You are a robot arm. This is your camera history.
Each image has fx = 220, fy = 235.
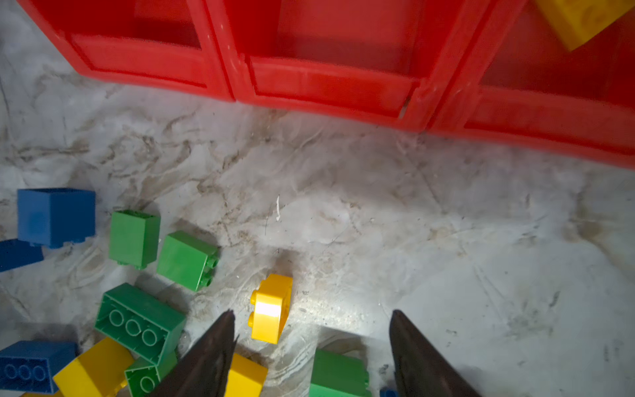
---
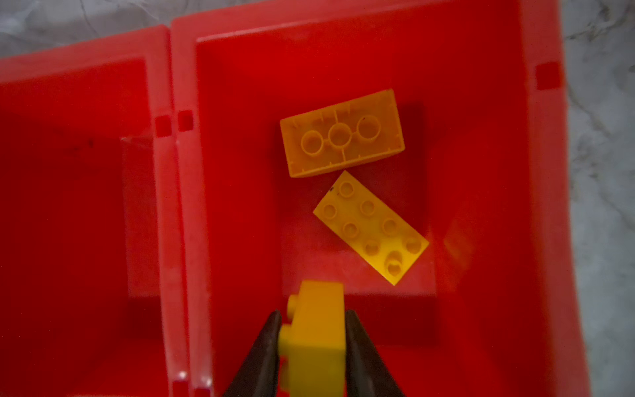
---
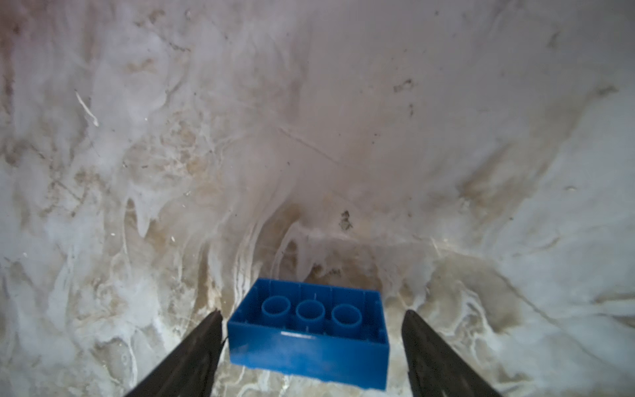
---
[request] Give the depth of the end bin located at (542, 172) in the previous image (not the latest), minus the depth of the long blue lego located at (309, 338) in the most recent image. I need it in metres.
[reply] -0.020 m.
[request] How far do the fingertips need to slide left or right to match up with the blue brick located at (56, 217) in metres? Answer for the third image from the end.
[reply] Left: 0.201 m.
